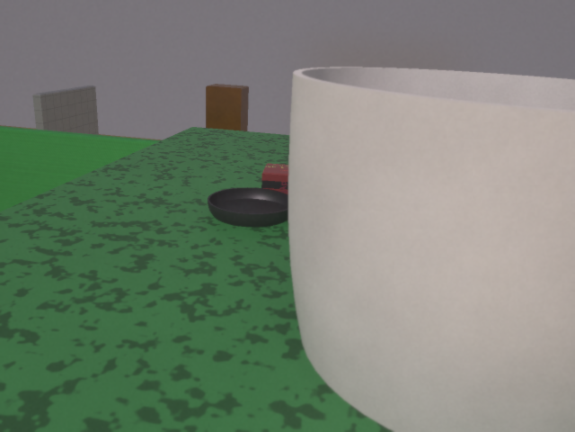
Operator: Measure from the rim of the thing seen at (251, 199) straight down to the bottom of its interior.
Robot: 0.7 centimeters.
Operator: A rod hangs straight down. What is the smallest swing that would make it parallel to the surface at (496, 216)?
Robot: 1 deg.
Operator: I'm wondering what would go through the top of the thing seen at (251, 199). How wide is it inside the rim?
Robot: 5.1 centimeters.
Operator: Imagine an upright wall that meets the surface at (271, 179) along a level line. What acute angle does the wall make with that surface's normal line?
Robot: 90 deg.
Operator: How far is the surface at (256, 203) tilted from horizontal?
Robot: 0 deg.
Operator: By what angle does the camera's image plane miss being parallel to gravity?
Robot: 19 deg.
